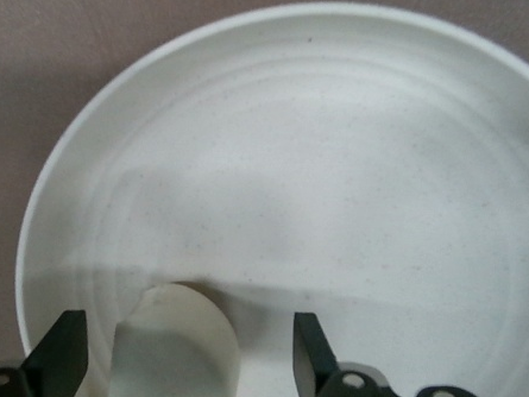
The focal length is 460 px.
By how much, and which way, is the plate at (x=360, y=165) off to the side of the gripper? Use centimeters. 5.8 centimetres right
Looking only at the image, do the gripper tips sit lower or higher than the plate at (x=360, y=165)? lower
